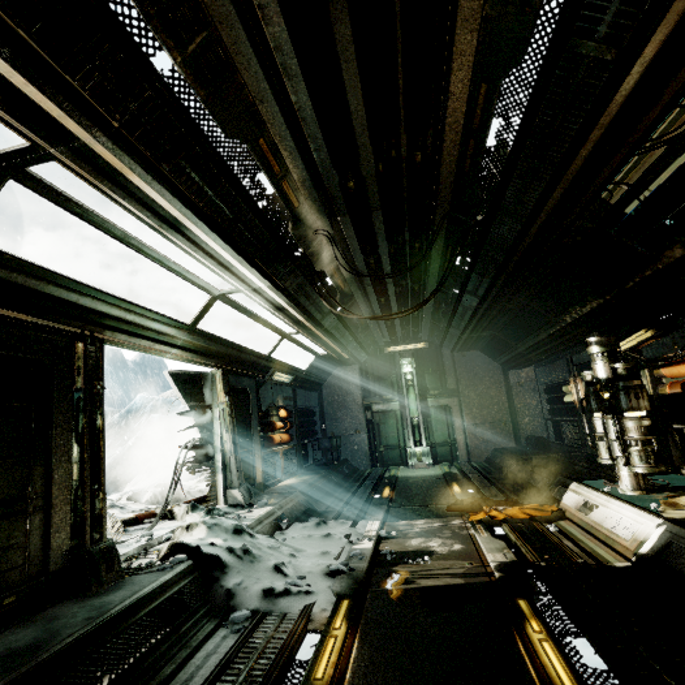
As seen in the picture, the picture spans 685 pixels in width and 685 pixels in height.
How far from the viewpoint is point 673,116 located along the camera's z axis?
474 cm

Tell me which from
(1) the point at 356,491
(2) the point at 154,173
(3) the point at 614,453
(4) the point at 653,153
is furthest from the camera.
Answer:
(1) the point at 356,491

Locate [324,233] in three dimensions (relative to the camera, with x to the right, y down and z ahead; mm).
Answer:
(-286, -1651, 6324)

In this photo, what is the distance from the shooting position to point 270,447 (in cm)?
1094

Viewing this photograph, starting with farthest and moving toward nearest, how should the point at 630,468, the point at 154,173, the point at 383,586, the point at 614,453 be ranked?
the point at 614,453
the point at 630,468
the point at 383,586
the point at 154,173

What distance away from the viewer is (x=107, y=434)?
2217cm

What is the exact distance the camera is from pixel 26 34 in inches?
85.0

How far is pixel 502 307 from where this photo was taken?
9638 mm

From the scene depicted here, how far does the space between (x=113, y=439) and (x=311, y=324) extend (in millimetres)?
18047

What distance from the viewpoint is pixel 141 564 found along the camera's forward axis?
4.77 meters

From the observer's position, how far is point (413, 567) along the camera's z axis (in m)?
5.39

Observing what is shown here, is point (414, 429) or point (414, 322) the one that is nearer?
point (414, 322)

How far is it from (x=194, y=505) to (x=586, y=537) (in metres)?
6.20

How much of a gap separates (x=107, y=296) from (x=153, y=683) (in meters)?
3.75

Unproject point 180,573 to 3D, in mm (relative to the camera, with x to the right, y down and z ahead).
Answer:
(-1803, 2557, 4492)

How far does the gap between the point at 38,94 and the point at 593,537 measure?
7.72 meters

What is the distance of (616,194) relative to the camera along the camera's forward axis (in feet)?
20.4

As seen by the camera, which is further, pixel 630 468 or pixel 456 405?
pixel 456 405

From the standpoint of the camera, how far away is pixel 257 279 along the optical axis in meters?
6.06

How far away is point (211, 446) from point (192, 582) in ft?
12.8

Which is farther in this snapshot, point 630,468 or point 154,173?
point 630,468

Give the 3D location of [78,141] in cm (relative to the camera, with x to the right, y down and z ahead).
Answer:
(-191, -146, 289)

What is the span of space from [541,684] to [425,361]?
13638 millimetres
